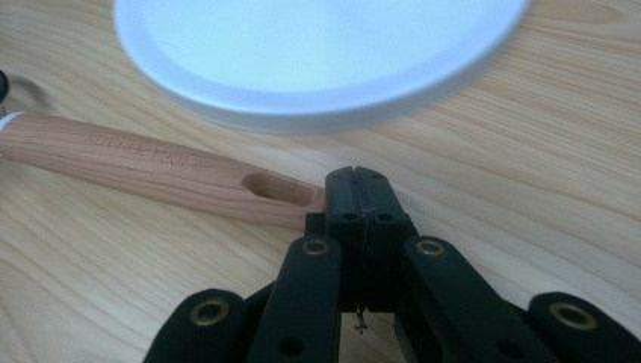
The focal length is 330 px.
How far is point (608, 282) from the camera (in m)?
0.097
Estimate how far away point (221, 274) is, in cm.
11.0
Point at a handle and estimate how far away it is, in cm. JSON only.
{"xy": [165, 171], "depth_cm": 11.2}
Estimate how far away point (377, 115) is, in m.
0.126
